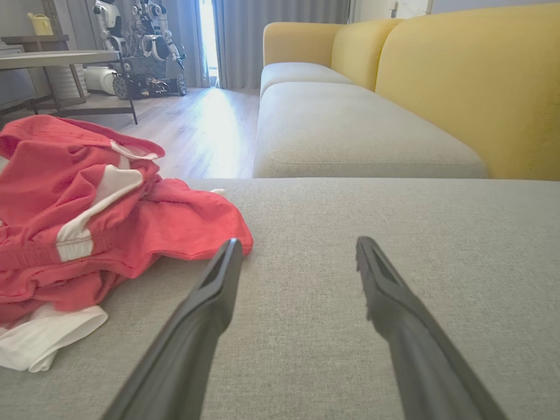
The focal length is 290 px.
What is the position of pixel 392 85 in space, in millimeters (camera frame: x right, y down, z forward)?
(526, -587, 1343)

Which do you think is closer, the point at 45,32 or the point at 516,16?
the point at 516,16

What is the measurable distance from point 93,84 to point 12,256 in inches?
141.88

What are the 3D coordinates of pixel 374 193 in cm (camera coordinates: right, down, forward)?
(13.6, -2.4, 41.4)

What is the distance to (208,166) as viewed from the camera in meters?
1.490

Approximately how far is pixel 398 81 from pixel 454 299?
1286 mm

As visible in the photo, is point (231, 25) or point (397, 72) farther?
point (231, 25)

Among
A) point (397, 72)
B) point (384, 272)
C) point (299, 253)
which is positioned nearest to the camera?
point (384, 272)

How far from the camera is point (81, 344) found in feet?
0.708

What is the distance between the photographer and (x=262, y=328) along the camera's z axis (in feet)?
0.726

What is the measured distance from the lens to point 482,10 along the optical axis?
2.733 ft

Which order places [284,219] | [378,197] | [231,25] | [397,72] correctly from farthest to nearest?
1. [231,25]
2. [397,72]
3. [378,197]
4. [284,219]

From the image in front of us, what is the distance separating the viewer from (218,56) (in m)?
3.462

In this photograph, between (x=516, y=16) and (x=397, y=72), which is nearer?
(x=516, y=16)

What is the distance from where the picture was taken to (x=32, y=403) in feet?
0.599

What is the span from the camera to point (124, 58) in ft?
9.643

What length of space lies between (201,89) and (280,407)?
12.308 ft

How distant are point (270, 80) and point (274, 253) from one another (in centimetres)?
172.4

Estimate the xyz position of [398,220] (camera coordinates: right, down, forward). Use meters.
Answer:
(0.143, 0.012, 0.341)

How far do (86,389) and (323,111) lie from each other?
0.889 metres

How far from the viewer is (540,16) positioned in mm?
604

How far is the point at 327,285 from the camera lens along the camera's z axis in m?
0.255

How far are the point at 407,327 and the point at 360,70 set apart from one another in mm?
1976
